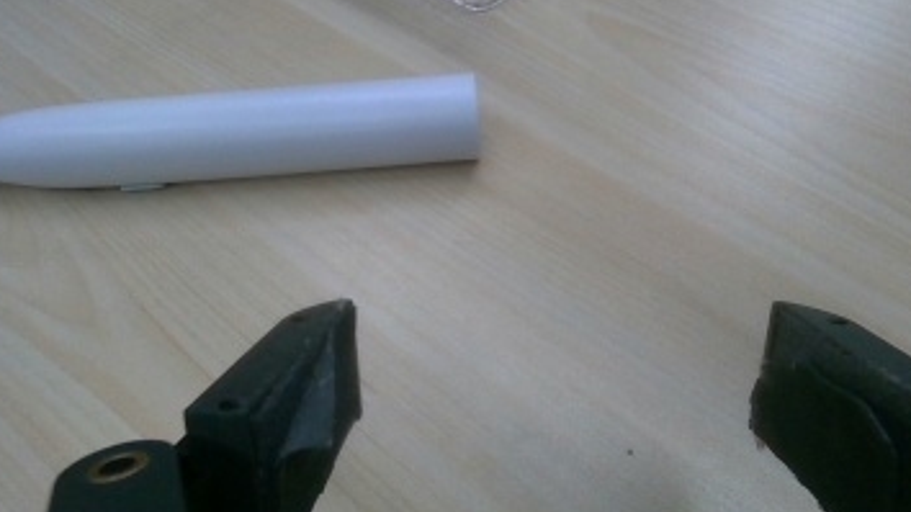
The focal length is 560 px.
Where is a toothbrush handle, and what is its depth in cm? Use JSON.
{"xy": [232, 129], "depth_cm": 16.2}
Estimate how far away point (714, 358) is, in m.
0.15
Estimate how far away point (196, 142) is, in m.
0.16
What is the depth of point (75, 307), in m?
0.16
